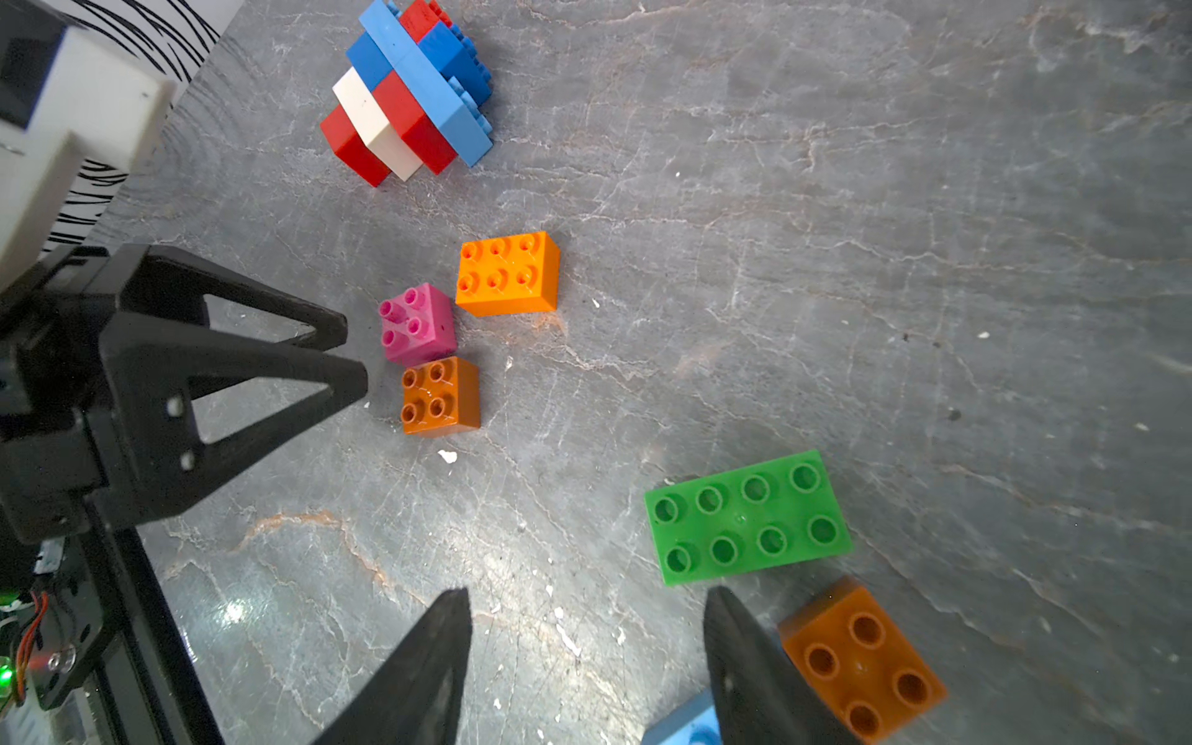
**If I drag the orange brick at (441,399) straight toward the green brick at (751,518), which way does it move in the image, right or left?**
Right

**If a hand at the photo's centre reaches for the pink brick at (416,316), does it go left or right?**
Left

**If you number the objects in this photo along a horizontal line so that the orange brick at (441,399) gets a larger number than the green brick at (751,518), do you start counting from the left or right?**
Right

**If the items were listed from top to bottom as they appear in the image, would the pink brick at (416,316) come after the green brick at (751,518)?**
No

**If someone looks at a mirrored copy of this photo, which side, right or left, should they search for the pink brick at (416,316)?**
Right

